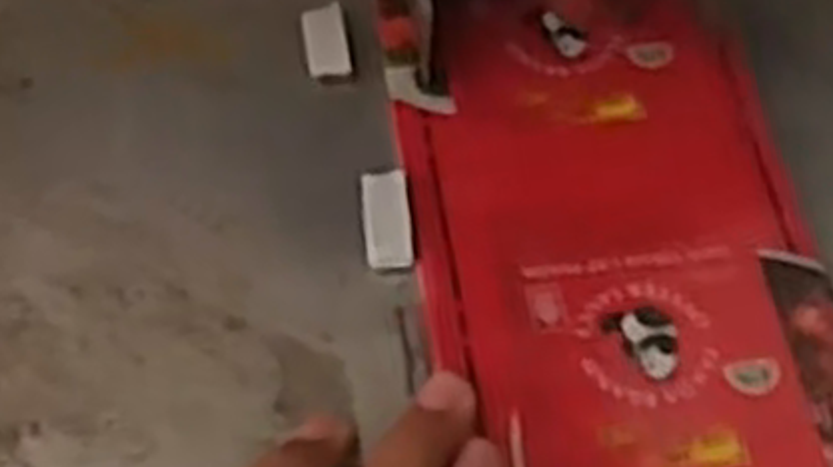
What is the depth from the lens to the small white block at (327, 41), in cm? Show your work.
Edges: (321, 5), (334, 83)
True span parallel to the image plane ≈ 2.4 cm
Span in pixels = sqrt((334 - 321)^2 + (83 - 5)^2) = 79 px
Focal length ≈ 1560 px
Depth = focal length * true span / span in pixels = 1560 * 2.4 / 79 = 47.4 cm
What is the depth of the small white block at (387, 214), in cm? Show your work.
Edges: (381, 171), (391, 273)
True span parallel to the image plane ≈ 2.8 cm
Span in pixels = sqrt((391 - 381)^2 + (273 - 171)^2) = 102 px
Depth = focal length * true span / span in pixels = 1560 * 2.8 / 102 = 42.8 cm
